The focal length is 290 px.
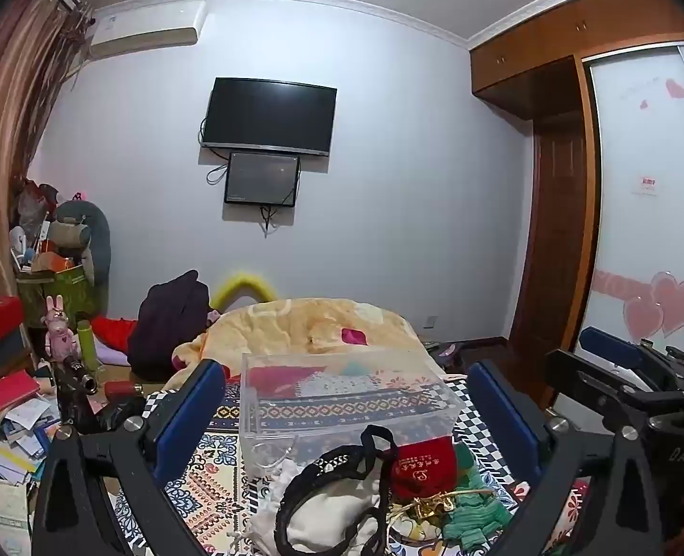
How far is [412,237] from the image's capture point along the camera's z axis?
188.5cm

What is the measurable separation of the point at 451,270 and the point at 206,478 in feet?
6.712

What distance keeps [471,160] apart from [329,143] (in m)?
1.087

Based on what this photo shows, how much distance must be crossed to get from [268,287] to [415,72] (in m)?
1.778

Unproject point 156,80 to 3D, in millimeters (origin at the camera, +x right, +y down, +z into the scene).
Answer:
(-1145, -1212, 1214)

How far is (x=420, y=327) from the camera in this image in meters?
2.062

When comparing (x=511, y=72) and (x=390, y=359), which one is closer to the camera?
(x=390, y=359)

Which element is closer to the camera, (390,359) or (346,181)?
(390,359)

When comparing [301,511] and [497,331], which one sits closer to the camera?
[301,511]

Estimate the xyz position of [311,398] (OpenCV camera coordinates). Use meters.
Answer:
(-0.046, 0.181, 0.413)

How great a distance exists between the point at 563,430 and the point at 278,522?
7.99 inches

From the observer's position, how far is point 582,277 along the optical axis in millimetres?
1059

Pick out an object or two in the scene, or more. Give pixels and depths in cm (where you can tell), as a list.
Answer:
- yellow blanket (309, 328): 92.4 cm
- red drawstring pouch (423, 466): 23.1 cm
- black lace band (342, 461)
- dark bag (171, 323): 80.4 cm
- white cloth pouch (328, 519): 16.6 cm
- wooden wardrobe (556, 257): 179.4 cm

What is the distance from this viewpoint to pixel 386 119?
166.9 cm

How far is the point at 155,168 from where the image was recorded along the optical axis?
1358mm

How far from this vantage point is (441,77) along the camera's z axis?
1.699 metres

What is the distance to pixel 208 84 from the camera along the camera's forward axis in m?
1.328

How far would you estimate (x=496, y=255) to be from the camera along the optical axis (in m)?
2.128
